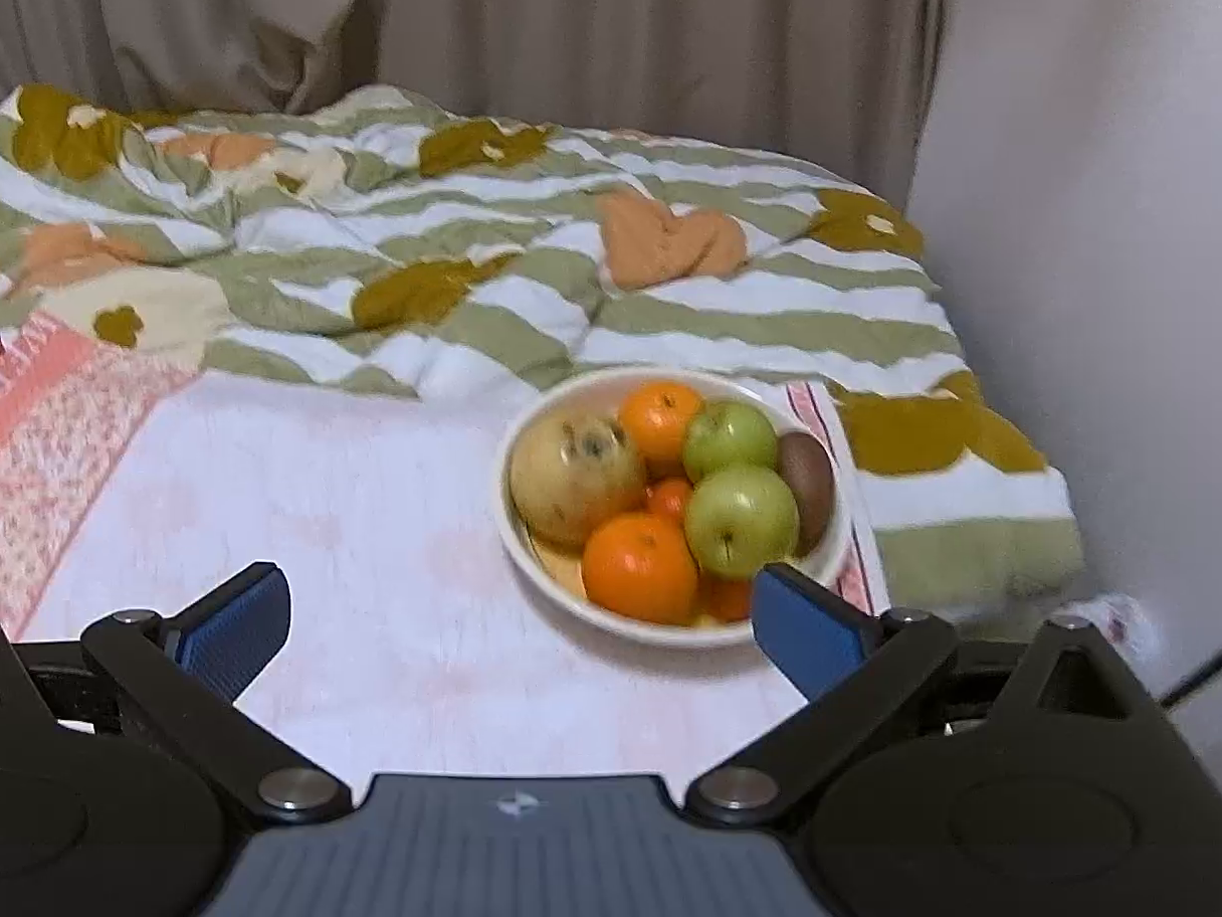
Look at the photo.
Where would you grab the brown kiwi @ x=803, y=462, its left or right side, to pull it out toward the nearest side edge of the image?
right

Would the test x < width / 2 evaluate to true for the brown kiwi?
no

